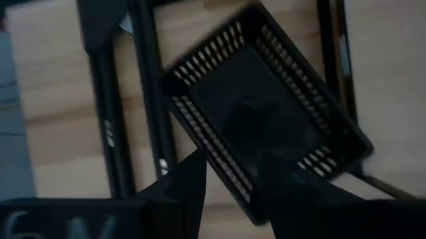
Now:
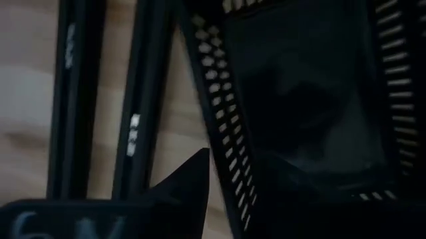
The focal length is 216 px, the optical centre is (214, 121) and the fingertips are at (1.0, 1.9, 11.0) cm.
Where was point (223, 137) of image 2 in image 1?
[216, 158]
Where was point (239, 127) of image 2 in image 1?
[226, 151]
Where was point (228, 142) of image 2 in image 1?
[221, 160]
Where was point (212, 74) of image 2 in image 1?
[193, 122]
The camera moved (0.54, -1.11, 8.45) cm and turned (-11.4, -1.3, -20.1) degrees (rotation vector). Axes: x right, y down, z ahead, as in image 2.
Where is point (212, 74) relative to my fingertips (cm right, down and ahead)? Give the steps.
Match in image 1: (193, 122)
Lens distortion: small
With the camera's turn undone = (193, 122) rotated by (11.4, 1.3, 20.1) degrees = (206, 73)
Parallax in x = 206 - 212 = -6 px, too small to triangulate
Estimated depth: about 10.9 cm
Right of the camera = (x - centre x) * depth / focal length = (212 - 214) * 10.9 / 216 = -0.1 cm
Down from the camera = (y - centre y) * depth / focal length = (74 - 121) * 10.9 / 216 = -2.4 cm
Offset = (right, down, depth) - fingertips = (-0.1, -2.4, 10.9) - (1.0, 1.9, 11.0) = (-1.1, -4.3, -0.1) cm
Between the fingers? no
